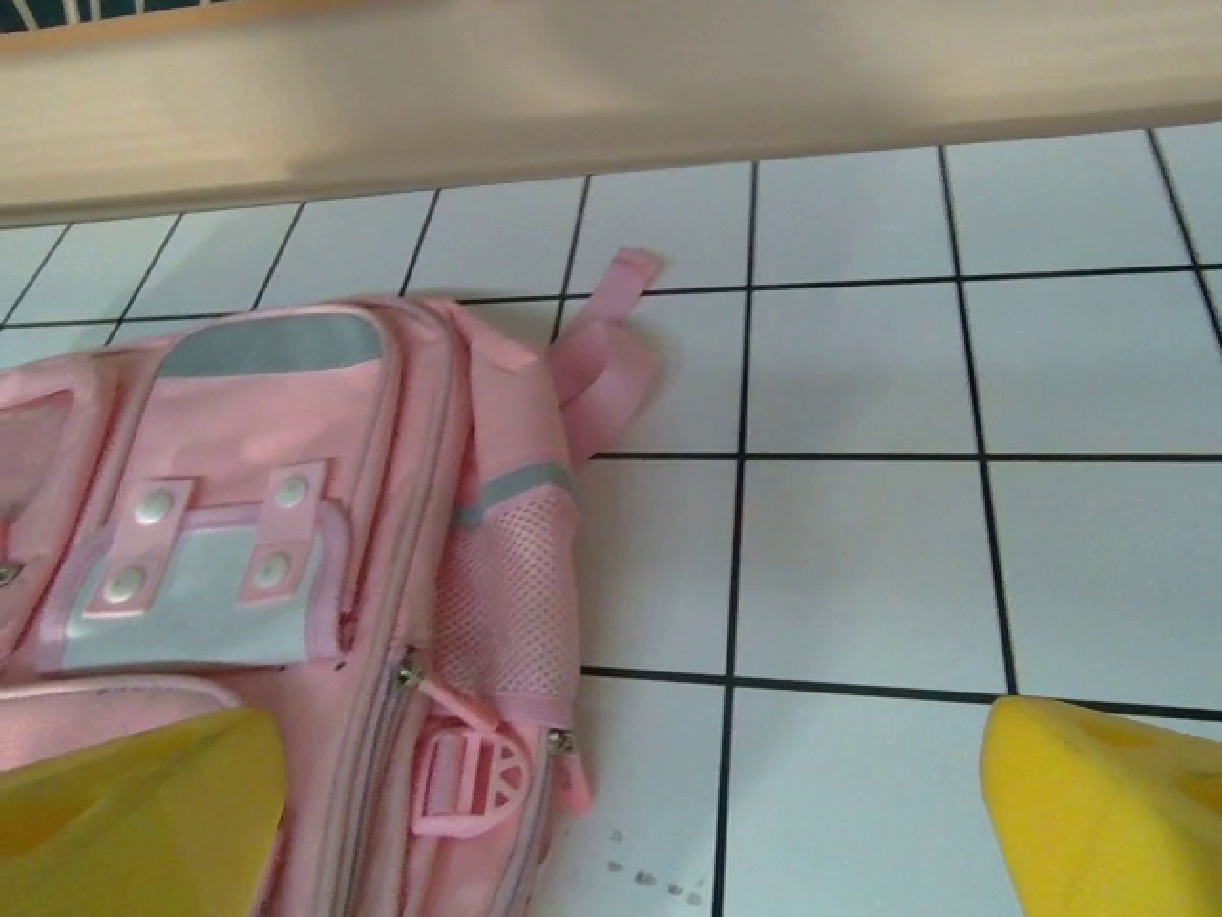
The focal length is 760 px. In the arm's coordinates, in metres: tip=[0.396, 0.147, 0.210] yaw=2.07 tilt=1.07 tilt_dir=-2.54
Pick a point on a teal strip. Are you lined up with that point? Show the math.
Teal strip: pixel (503, 488)
Going straight down, the gripper lands at: (741, 889)
Error right in the picture ~ -0.071 m
Error up in the picture ~ 0.132 m
Picture right, in the arm's axes = (cos(yaw), sin(yaw)) = (cos(2.07), sin(2.07)) = (-0.479, 0.878)
Picture up, in the arm's axes = (-sin(yaw), cos(yaw)) = (-0.878, -0.479)
Move = error right * picture right + error up * picture up = -0.071 * (-0.479, 0.878) + 0.132 * (-0.878, -0.479) = (-0.082, -0.126) m
Target = tip + move = (0.396, 0.147) + (-0.082, -0.126) = (0.314, 0.021) m
Distance to move = sqrt((-0.082)**2 + (-0.126)**2) = 0.150 m
Lined up (within 0.02 m)? 0.150 >= 0.02, so no
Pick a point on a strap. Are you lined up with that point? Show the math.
Strap: pixel (600, 363)
Going straight down, the gripper lands at: (741, 889)
Error right in the picture ~ -0.041 m
Error up in the picture ~ 0.221 m
Picture right, in the arm's axes = (cos(yaw), sin(yaw)) = (cos(2.07), sin(2.07)) = (-0.479, 0.878)
Picture up, in the arm's axes = (-sin(yaw), cos(yaw)) = (-0.878, -0.479)
Move = error right * picture right + error up * picture up = -0.041 * (-0.479, 0.878) + 0.221 * (-0.878, -0.479) = (-0.174, -0.142) m
Target = tip + move = (0.396, 0.147) + (-0.174, -0.142) = (0.222, 0.005) m
Distance to move = sqrt((-0.174)**2 + (-0.142)**2) = 0.225 m
Lined up (within 0.02 m)? 0.225 >= 0.02, so no
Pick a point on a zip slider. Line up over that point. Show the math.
Zip slider: pixel (472, 711)
Going straight down, the gripper lands at: (741, 889)
Error right in the picture ~ -0.079 m
Error up in the picture ~ 0.050 m
Picture right, in the arm's axes = (cos(yaw), sin(yaw)) = (cos(2.07), sin(2.07)) = (-0.479, 0.878)
Picture up, in the arm's axes = (-sin(yaw), cos(yaw)) = (-0.878, -0.479)
Move = error right * picture right + error up * picture up = -0.079 * (-0.479, 0.878) + 0.050 * (-0.878, -0.479) = (-0.006, -0.093) m
Target = tip + move = (0.396, 0.147) + (-0.006, -0.093) = (0.390, 0.054) m
Distance to move = sqrt((-0.006)**2 + (-0.093)**2) = 0.093 m
Already lined up (within 0.02 m)? 0.093 >= 0.02, so no
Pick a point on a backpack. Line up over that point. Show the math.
Backpack: pixel (298, 514)
Going straight down, the gripper lands at: (741, 889)
Error right in the picture ~ -0.150 m
Error up in the picture ~ 0.125 m
Picture right, in the arm's axes = (cos(yaw), sin(yaw)) = (cos(2.07), sin(2.07)) = (-0.479, 0.878)
Picture up, in the arm's axes = (-sin(yaw), cos(yaw)) = (-0.878, -0.479)
Move = error right * picture right + error up * picture up = -0.150 * (-0.479, 0.878) + 0.125 * (-0.878, -0.479) = (-0.038, -0.192) m
Target = tip + move = (0.396, 0.147) + (-0.038, -0.192) = (0.358, -0.045) m
Distance to move = sqrt((-0.038)**2 + (-0.192)**2) = 0.196 m
Already lined up (within 0.02 m)? 0.196 >= 0.02, so no
